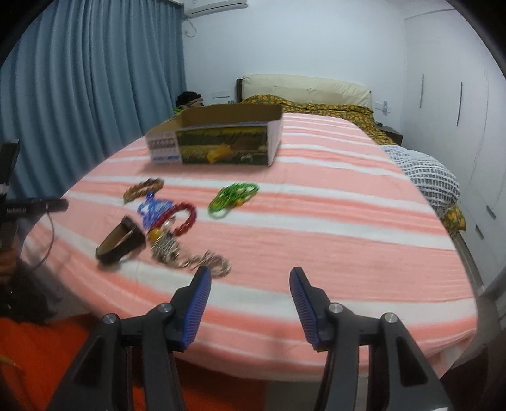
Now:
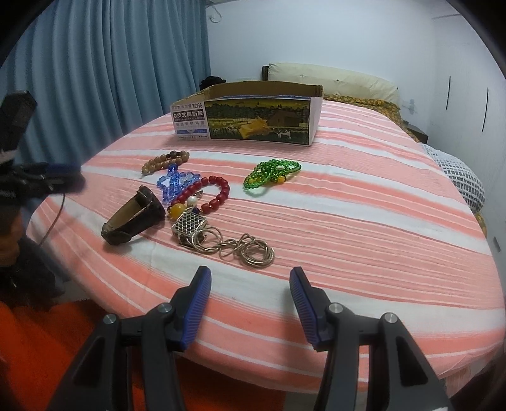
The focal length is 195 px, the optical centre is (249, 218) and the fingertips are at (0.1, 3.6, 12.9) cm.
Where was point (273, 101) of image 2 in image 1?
[234, 128]
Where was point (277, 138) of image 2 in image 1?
[240, 161]
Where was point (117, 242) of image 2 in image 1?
[109, 261]
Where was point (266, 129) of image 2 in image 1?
[230, 154]
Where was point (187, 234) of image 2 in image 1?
[163, 253]
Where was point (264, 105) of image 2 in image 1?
[226, 133]
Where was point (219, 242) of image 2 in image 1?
[188, 258]
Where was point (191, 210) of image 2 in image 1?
[166, 234]
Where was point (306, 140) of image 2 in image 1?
[266, 161]
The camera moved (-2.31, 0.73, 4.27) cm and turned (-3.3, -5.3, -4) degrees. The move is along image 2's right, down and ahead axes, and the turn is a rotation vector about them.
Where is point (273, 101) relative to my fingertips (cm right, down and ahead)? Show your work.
Same point in image 1: (234, 128)
Lens distortion: too large to triangulate
Depth ~ 26.2 cm
Right of the camera ~ 3.7 cm
Down from the camera ~ -18.3 cm
From the fingertips = (right, down, depth) - fingertips = (3.7, -18.3, 26.2) - (0.1, 3.6, 12.9) = (3.6, -21.9, 13.3) cm
Between the fingers? no
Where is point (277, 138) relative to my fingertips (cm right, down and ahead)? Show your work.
Same point in image 1: (240, 161)
Lens distortion: too large to triangulate
Depth ~ 30.5 cm
Right of the camera ~ 4.8 cm
Down from the camera ~ -13.4 cm
From the fingertips = (right, down, depth) - fingertips = (4.8, -13.4, 30.5) - (0.1, 3.6, 12.9) = (4.7, -17.0, 17.6) cm
Between the fingers? no
